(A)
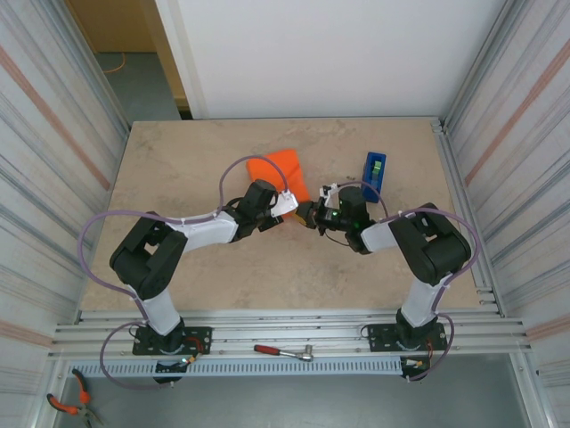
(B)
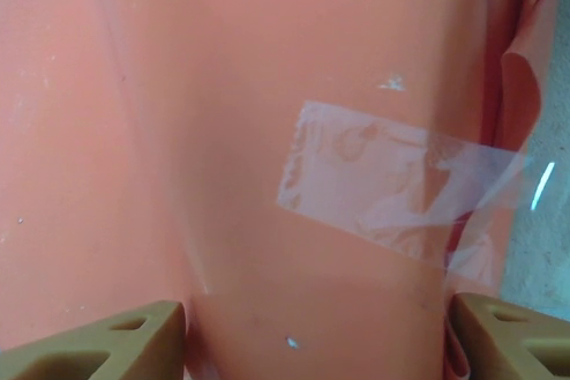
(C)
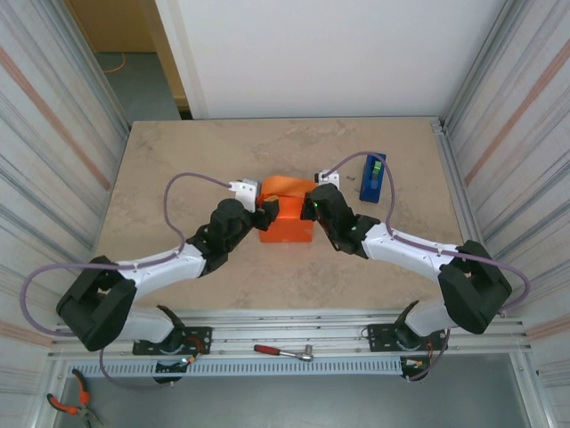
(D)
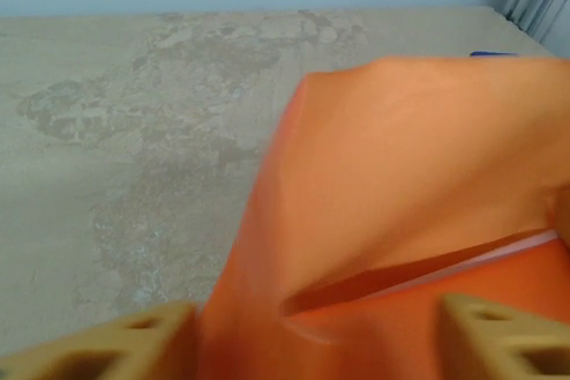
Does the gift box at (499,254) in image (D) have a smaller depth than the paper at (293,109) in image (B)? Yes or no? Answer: No.
